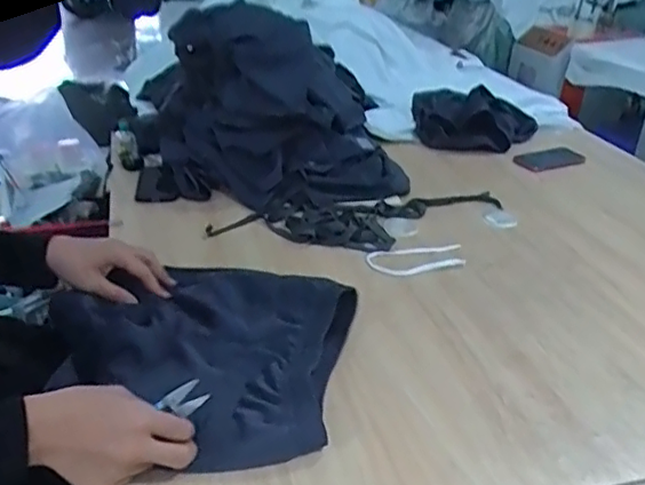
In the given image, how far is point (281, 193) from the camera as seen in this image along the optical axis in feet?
3.777

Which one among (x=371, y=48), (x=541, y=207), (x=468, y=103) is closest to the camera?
(x=541, y=207)

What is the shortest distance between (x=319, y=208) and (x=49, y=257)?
457 millimetres

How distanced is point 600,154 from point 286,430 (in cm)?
105.8

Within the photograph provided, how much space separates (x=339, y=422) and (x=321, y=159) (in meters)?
0.624

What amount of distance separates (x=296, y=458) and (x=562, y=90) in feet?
7.764

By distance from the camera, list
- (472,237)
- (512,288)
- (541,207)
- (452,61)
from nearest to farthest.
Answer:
(512,288), (472,237), (541,207), (452,61)

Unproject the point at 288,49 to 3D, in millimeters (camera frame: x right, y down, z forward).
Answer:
(-59, -335, 1139)

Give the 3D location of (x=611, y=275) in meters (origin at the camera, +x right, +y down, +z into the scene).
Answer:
(0.457, 0.052, 1.038)

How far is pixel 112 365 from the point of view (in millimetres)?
797

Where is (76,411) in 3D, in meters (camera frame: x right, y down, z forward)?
(-0.224, 0.153, 0.595)

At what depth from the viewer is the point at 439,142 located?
148.7 cm

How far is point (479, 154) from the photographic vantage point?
4.708 ft

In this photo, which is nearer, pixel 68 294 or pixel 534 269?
pixel 68 294

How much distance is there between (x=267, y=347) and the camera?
81.2cm

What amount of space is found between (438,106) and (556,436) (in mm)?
1000

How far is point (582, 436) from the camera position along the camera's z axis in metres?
0.729

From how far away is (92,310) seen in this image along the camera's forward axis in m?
0.859

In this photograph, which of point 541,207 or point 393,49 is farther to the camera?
point 393,49

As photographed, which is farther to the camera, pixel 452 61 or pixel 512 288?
pixel 452 61

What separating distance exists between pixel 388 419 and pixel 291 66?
66.9cm

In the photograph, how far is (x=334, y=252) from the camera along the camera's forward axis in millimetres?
1042

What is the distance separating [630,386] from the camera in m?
0.811
